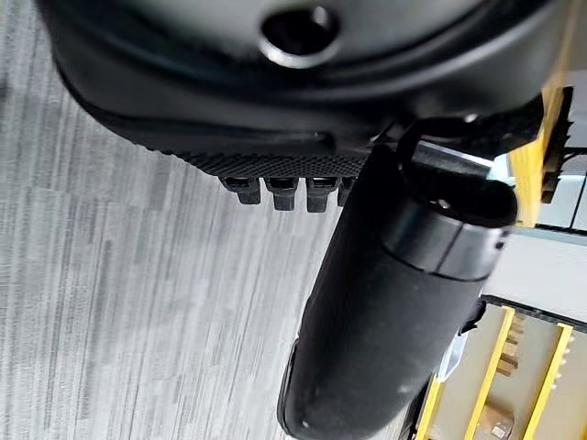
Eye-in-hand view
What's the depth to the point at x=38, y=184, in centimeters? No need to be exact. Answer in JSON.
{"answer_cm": 48}
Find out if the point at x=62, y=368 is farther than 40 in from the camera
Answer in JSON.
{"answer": false}
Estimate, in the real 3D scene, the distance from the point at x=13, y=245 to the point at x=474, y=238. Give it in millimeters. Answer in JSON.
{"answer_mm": 687}
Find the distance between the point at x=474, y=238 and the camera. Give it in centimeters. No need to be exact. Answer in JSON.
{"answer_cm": 6}
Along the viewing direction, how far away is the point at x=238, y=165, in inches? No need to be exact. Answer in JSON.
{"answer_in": 4}
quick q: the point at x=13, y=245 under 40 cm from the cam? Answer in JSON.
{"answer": false}
